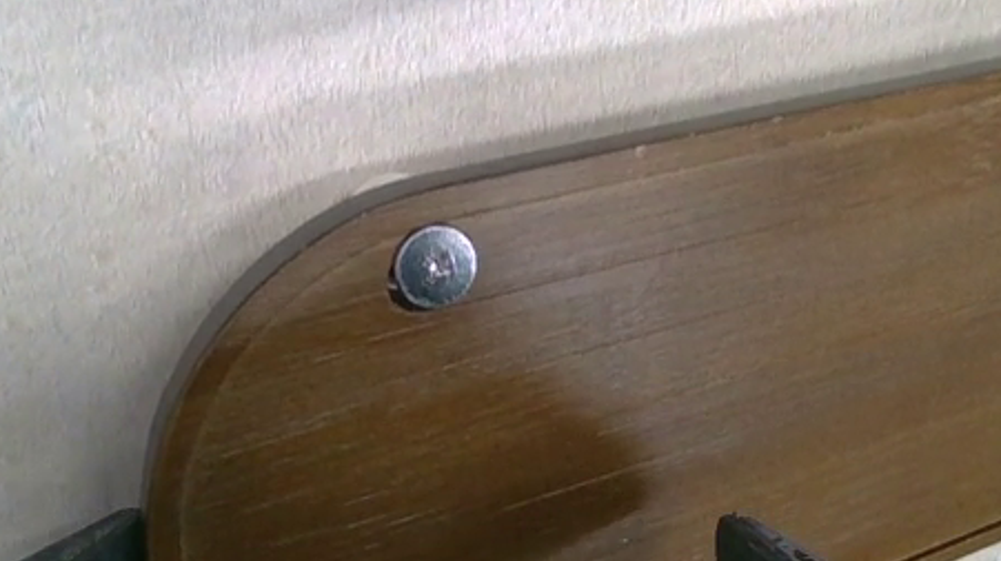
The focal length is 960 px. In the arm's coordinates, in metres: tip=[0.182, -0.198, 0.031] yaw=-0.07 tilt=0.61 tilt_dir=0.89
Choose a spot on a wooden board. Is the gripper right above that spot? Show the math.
Wooden board: at (882, 315)
Where the gripper would land: (420, 507)
Offset right in the picture ≈ 0.091 m
Offset up in the picture ≈ 0.024 m
Picture right, in the arm's axes = (cos(yaw), sin(yaw)) = (cos(-0.07), sin(-0.07)) = (0.998, -0.070)
Picture up, in the arm's axes = (-sin(yaw), cos(yaw)) = (0.070, 0.998)
Move = offset right * picture right + offset up * picture up = 0.091 * (0.998, -0.070) + 0.024 * (0.070, 0.998) = (0.092, 0.018) m
Target = tip + move = (0.182, -0.198) + (0.092, 0.018) = (0.274, -0.180) m
Distance to move = sqrt(0.092^2 + 0.018^2) = 0.094 m
Lined up (within 0.02 m)? 0.094 >= 0.02, so no
